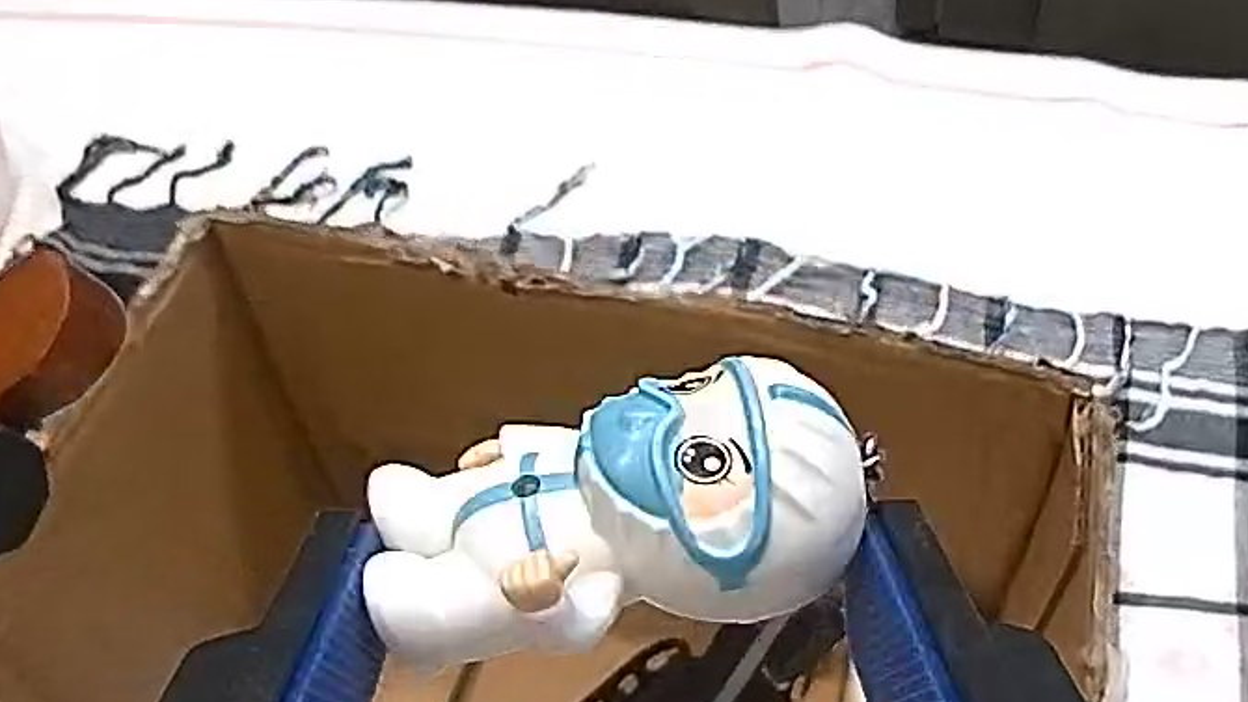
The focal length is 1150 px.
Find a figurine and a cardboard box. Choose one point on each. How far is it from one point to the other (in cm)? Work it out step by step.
Figurine: at (712, 498), depth: about 10.3 cm
Cardboard box: at (289, 354), depth: about 32.7 cm
Difference in the image plane: about 10.4 cm
Depth difference = 32.7 - 10.3 = 22.4 cm
Straight-line distance = sqrt(difference in the image plane^2 + depth difference^2) = sqrt(10.4^2 + 22.4^2) = 24.7 cm
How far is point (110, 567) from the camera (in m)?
0.27
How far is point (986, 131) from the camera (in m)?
0.53
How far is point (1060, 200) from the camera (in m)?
0.49
